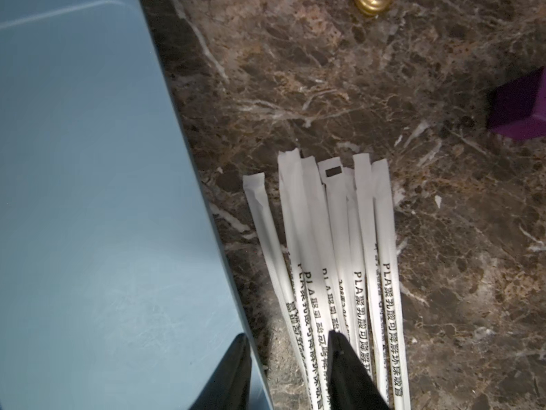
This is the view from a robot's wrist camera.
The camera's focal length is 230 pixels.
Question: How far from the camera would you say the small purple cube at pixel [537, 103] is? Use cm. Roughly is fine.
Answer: Roughly 13 cm.

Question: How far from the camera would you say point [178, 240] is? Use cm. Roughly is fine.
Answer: Roughly 15 cm.

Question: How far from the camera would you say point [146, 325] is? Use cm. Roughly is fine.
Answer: Roughly 15 cm.

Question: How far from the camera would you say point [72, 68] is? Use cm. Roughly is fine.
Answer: Roughly 14 cm.

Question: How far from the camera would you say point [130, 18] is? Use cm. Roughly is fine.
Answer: Roughly 14 cm.

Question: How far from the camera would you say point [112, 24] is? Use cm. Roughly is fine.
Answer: Roughly 14 cm.

